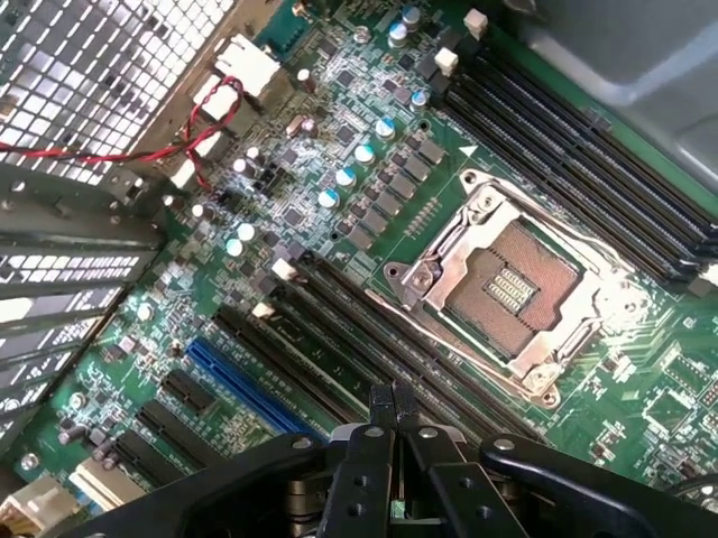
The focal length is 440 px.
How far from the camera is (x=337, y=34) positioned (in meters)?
0.208

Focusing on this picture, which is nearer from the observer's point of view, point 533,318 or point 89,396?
point 533,318

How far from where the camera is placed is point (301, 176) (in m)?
0.211

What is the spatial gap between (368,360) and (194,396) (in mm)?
84

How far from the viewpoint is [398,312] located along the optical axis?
19.5cm

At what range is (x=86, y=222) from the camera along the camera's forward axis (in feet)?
0.565

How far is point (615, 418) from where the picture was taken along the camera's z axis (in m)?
0.202

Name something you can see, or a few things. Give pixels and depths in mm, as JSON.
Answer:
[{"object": "silver perforated panel", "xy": [101, 68], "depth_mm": 141}]

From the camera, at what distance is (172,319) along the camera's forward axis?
0.715ft

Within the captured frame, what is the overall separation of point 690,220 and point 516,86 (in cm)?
9.8

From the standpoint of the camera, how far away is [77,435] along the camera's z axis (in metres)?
0.217

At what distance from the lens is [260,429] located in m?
0.216

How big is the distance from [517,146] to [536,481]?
0.154 meters

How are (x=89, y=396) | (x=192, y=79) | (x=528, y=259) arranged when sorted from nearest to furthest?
(x=192, y=79) → (x=528, y=259) → (x=89, y=396)

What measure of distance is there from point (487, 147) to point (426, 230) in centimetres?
4.7

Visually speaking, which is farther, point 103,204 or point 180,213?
point 180,213

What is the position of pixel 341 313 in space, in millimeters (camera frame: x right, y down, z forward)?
(-8, 18, 205)

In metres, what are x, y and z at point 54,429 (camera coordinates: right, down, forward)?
(-0.155, 0.080, 0.223)
